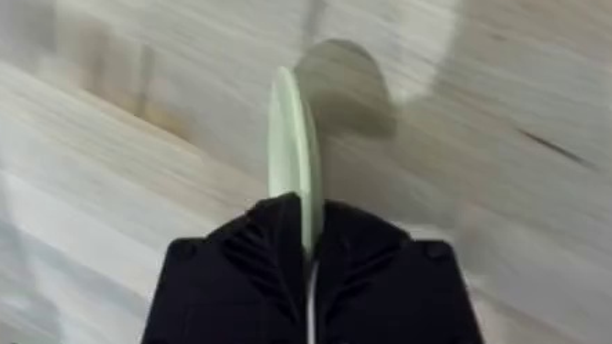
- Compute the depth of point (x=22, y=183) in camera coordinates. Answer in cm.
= 36.0
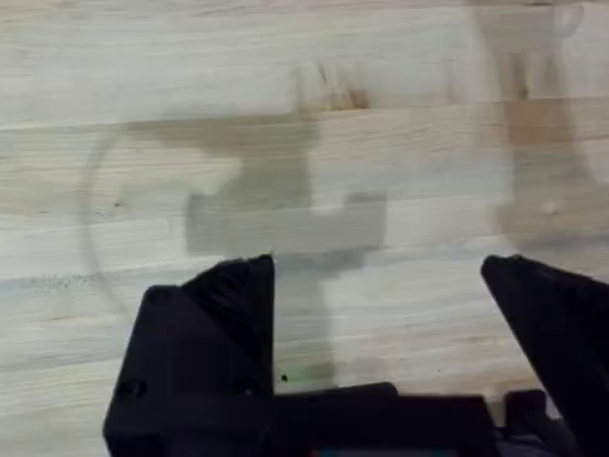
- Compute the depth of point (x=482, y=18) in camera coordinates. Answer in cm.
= 46.5
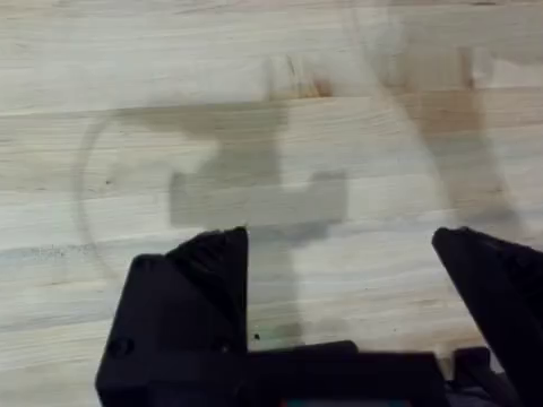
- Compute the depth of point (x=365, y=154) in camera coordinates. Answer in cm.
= 47.4
